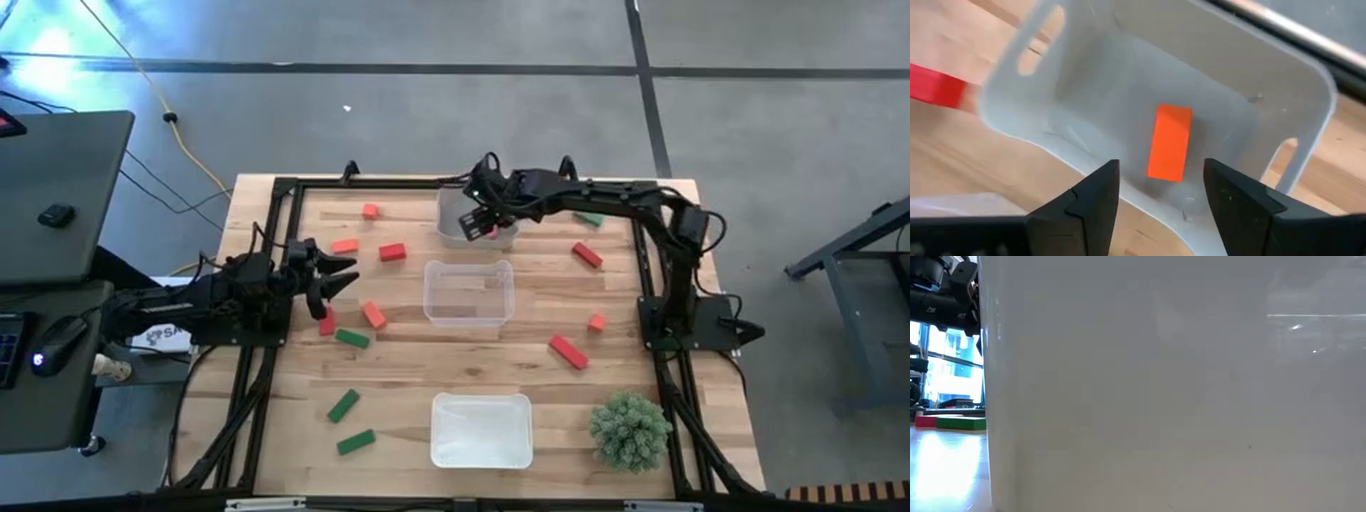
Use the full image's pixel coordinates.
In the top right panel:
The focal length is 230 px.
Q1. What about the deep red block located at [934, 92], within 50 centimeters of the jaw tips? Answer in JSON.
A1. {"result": true}

